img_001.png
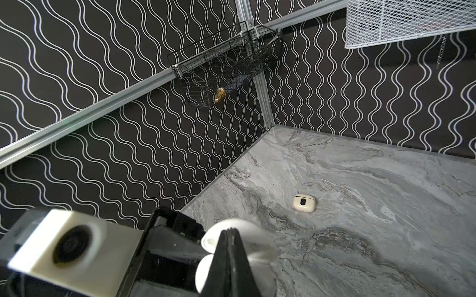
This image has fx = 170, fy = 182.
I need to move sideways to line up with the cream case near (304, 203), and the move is 19.9 centimetres to the right.
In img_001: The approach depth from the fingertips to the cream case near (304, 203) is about 25.7 centimetres.
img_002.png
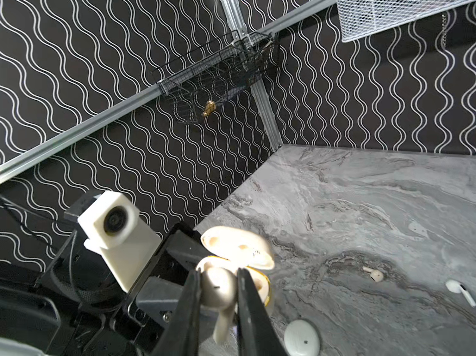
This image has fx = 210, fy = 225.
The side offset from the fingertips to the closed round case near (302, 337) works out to 12.3 centimetres to the right.
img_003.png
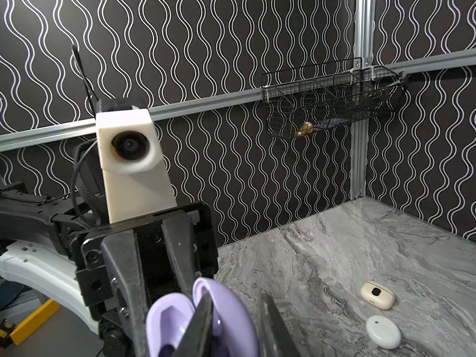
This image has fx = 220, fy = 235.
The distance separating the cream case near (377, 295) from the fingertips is 44.9 centimetres.
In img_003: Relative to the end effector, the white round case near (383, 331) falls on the right.
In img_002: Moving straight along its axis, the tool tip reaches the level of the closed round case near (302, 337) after 10.3 centimetres.
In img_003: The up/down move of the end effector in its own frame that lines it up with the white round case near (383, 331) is 28.0 centimetres down.
